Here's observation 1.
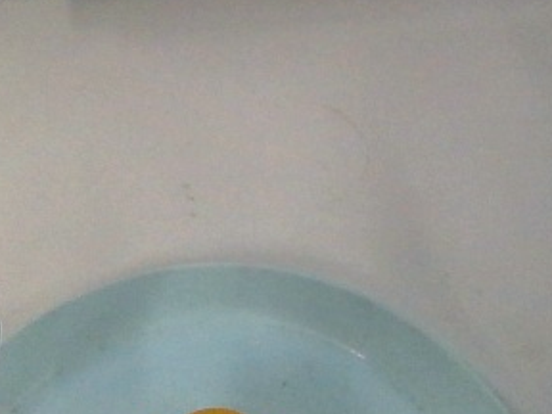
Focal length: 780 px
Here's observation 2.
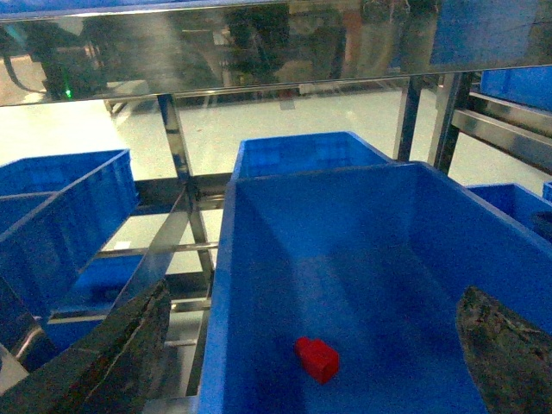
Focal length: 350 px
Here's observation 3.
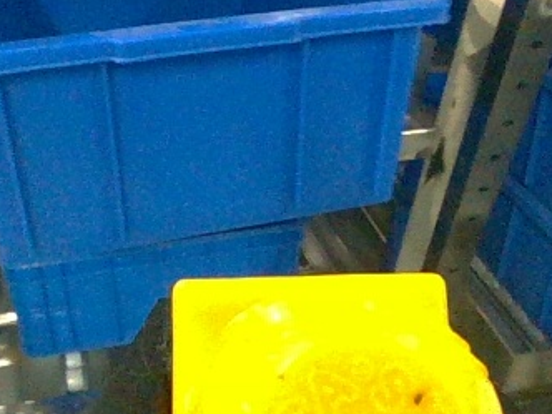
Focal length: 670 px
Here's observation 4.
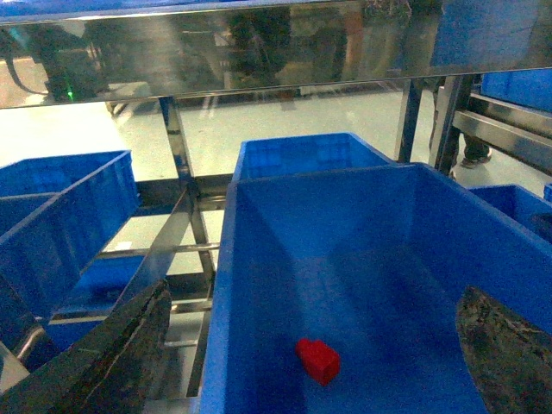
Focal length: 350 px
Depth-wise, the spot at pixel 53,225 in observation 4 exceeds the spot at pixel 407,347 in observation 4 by 131mm.
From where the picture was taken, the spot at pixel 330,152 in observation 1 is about 307mm away.
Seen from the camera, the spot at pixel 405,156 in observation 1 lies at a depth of 306mm.
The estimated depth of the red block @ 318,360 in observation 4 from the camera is 412mm.
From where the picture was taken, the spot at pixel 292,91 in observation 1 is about 328mm away.
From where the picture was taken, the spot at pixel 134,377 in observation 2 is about 79mm away.
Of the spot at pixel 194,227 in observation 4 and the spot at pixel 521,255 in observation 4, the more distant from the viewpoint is the spot at pixel 194,227 in observation 4.
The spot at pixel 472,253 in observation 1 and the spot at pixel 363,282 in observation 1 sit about 41mm from each other.
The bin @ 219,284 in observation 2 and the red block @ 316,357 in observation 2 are 164mm apart.
